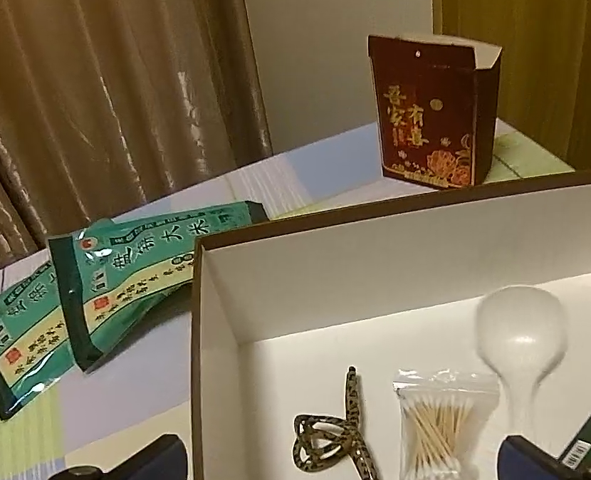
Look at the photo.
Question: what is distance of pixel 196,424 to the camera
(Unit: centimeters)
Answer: Approximately 24.6 cm.

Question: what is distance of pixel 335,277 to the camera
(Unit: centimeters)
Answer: Approximately 39.1 cm.

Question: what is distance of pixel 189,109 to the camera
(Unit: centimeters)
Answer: Approximately 142.3 cm.

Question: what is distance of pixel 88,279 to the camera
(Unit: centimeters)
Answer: Approximately 47.2 cm.

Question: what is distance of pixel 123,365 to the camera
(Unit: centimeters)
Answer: Approximately 43.1 cm.

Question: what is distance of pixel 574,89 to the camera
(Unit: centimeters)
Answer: Approximately 80.2 cm.

